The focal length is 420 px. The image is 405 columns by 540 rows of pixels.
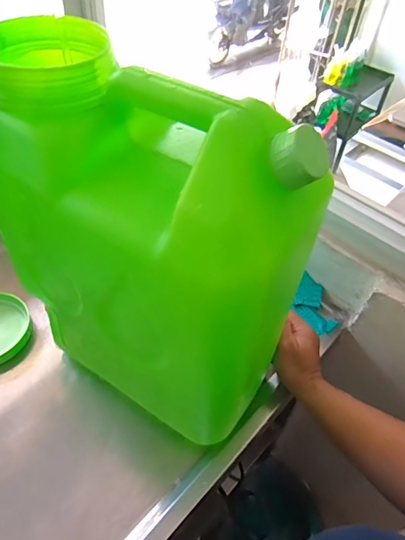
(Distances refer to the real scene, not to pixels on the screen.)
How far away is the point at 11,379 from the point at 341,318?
0.503 meters

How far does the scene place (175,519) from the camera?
0.492 metres

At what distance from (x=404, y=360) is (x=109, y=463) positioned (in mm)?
440

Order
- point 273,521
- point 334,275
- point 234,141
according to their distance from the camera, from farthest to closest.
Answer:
1. point 273,521
2. point 334,275
3. point 234,141

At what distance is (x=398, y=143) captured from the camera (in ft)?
4.767

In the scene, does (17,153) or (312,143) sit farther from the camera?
(17,153)

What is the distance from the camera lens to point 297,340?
539 millimetres

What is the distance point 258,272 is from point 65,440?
1.269 ft

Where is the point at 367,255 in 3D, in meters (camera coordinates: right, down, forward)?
(0.244, -0.022, 0.606)

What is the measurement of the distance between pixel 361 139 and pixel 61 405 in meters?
1.458

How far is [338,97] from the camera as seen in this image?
2.387 meters

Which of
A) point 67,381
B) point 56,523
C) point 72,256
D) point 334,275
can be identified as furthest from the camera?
point 334,275

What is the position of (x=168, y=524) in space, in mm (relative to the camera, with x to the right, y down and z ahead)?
(-39, 295, 488)

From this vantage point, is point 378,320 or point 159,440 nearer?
point 159,440

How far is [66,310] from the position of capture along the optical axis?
473 millimetres

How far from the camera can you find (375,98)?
2536 millimetres

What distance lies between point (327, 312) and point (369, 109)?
2.334 metres

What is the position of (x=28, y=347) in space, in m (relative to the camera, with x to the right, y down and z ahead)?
(-0.259, 0.116, 0.631)

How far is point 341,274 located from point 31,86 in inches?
19.83

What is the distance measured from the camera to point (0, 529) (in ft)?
1.582

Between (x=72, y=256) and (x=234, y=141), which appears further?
(x=72, y=256)

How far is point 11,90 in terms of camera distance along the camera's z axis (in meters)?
0.327

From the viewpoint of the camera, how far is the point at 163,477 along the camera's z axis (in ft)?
1.677
